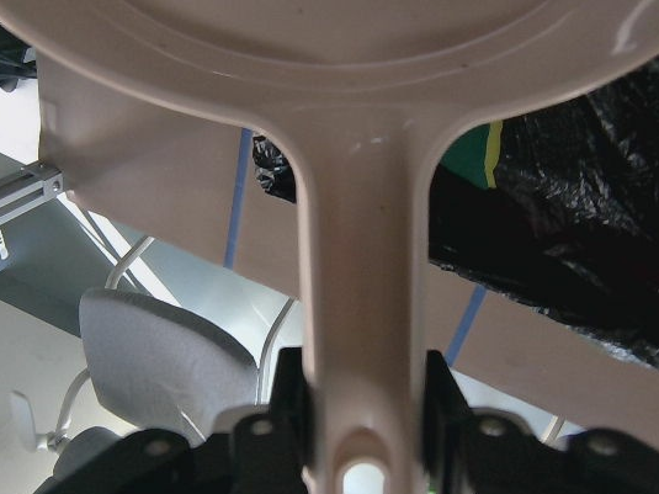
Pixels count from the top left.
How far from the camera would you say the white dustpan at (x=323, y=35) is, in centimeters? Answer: Roughly 15.0cm.
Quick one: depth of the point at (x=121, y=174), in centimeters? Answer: 63.1cm, roughly.
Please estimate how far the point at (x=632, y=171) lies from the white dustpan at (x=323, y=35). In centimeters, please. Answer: That's roughly 27.5cm.
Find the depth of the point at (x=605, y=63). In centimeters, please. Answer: It's about 13.0cm away.
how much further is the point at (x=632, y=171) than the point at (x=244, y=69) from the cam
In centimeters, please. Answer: Around 20.4cm deeper.
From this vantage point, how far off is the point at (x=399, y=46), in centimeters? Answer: The camera is 15.1cm from the point at (x=399, y=46).
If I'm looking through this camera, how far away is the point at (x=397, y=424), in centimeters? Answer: Depth: 12.5cm.
